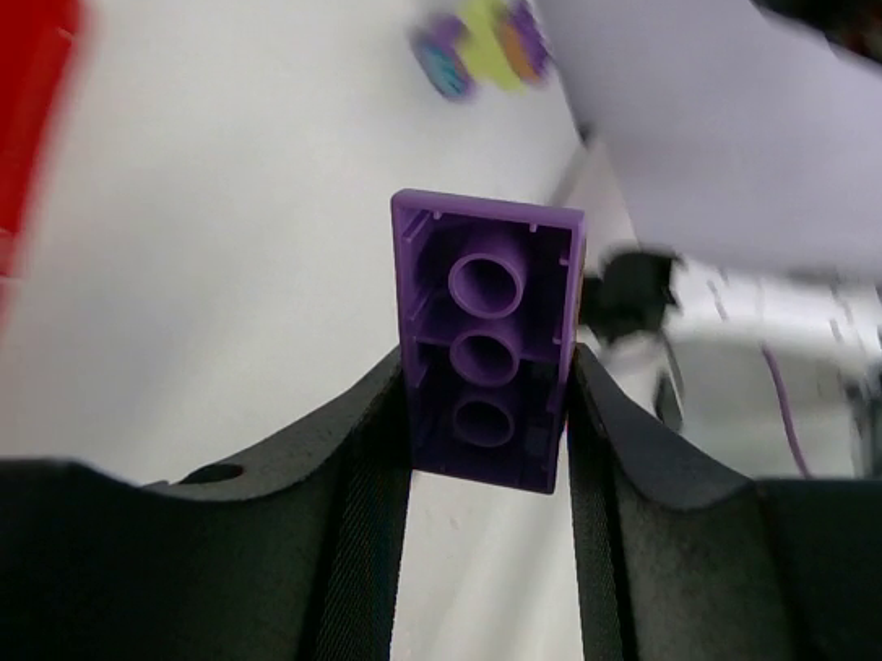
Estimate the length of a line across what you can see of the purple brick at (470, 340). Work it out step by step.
Actual span ≈ 3.2 cm
Endpoints: (399, 333), (572, 351)
Span in the image = √((572 - 399)² + (351 - 333)²) = 174 px
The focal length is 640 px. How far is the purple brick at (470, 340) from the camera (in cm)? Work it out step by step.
Depth = focal length × actual span / span in the image = 640 × 3.2 / 174 = 11.8 cm
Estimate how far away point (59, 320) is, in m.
0.28
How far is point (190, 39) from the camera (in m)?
0.34
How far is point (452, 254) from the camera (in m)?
0.12
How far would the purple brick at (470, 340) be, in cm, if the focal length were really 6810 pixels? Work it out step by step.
Depth = focal length × actual span / span in the image = 6810 × 3.2 / 174 = 125.2 cm
